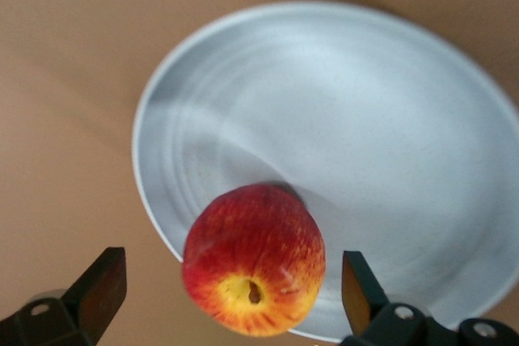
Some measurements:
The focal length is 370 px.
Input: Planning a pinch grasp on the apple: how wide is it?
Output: 2.8in
